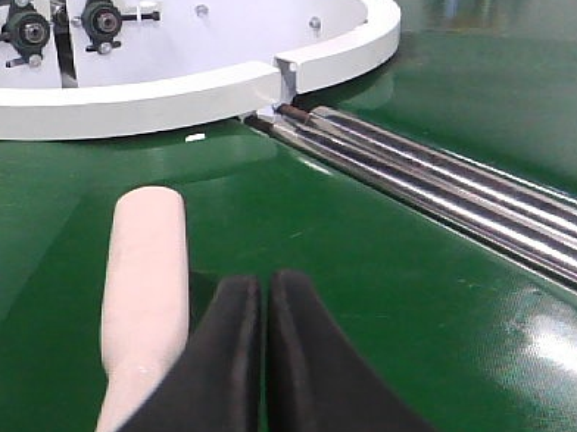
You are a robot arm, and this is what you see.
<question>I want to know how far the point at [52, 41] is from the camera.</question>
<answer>103.0 centimetres</answer>
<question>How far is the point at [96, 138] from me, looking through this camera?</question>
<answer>60.6 centimetres</answer>
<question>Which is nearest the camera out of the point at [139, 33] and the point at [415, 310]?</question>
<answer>the point at [415, 310]</answer>
